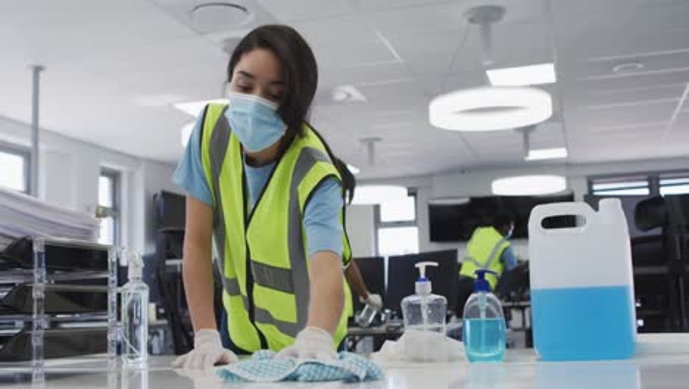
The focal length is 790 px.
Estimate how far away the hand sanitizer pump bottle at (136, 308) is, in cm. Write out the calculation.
Endpoints: (134, 252), (134, 363)
Real size ≈ 17.8 cm
Apparent size = 363 - 252 = 111 px
Depth = focal length · real size / apparent size = 790 · 17.8 / 111 = 126.7 cm
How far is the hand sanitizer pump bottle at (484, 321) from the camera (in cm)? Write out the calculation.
Endpoints: (484, 269), (484, 361)
Real size ≈ 14.2 cm
Apparent size = 361 - 269 = 92 px
Depth = focal length · real size / apparent size = 790 · 14.2 / 92 = 121.9 cm
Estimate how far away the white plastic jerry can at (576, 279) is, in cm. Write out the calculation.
Endpoints: (576, 201), (586, 359)
Real size ≈ 22.1 cm
Apparent size = √((586 - 576)² + (359 - 201)²) = 158 px
Depth = focal length · real size / apparent size = 790 · 22.1 / 158 = 110.5 cm
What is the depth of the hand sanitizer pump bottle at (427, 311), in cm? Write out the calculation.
Endpoints: (423, 261), (424, 361)
Real size ≈ 17.4 cm
Apparent size = √((424 - 423)² + (361 - 261)²) = 100 px
Depth = focal length · real size / apparent size = 790 · 17.4 / 100 = 137.5 cm
